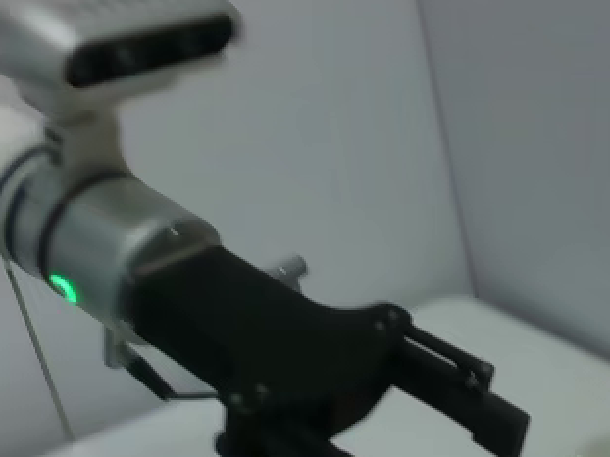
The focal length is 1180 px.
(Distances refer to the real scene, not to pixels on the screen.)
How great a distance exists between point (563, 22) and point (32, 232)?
0.414 m

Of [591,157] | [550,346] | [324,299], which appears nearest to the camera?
[591,157]

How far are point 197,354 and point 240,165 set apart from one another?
0.498 meters

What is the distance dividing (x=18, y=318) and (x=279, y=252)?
0.209 metres

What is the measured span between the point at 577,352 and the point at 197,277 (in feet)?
1.540

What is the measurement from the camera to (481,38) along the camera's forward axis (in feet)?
2.855

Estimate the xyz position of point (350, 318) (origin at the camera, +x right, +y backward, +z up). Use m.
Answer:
(0.017, -0.444, -0.034)

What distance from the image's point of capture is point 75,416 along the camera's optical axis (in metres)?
0.921

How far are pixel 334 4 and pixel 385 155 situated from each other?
0.128 metres

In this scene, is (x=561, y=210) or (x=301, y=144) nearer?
(x=561, y=210)

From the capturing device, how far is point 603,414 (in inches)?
29.91

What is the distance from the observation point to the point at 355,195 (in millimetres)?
968

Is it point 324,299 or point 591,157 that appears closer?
point 591,157

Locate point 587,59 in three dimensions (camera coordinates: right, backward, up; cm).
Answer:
(17.6, -74.7, 10.5)

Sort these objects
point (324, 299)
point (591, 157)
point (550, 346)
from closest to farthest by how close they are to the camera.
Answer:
point (591, 157), point (550, 346), point (324, 299)

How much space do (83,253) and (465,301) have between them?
0.570 metres

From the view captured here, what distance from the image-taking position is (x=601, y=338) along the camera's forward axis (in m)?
0.842

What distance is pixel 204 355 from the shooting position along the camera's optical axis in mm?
433

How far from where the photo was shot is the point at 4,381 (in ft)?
2.925

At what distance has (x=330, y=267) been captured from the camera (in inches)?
38.44

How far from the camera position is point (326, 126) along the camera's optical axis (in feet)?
3.097

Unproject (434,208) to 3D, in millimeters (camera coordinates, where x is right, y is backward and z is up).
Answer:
(109, -998, 17)

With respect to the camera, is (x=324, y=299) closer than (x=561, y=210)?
No
